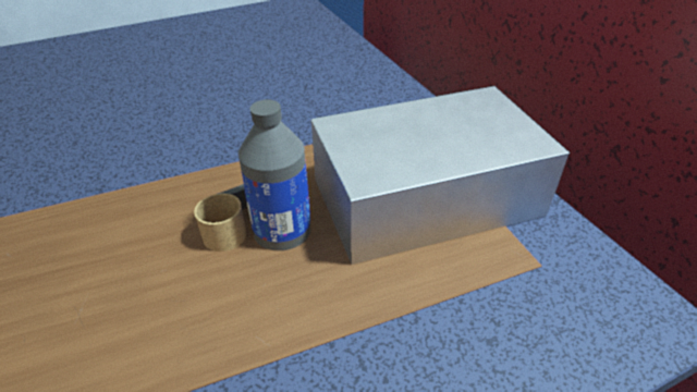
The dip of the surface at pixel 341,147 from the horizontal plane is 0°.
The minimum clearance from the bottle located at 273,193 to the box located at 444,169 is 2.8 cm.
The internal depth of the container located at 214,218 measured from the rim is 4.2 cm.
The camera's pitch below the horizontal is 41°.
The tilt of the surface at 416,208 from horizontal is 90°.
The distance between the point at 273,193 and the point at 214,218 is 12.4 cm.
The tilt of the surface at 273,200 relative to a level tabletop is 90°.
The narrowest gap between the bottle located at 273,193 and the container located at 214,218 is 0.8 cm.
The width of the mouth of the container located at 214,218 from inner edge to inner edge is 4.8 cm.
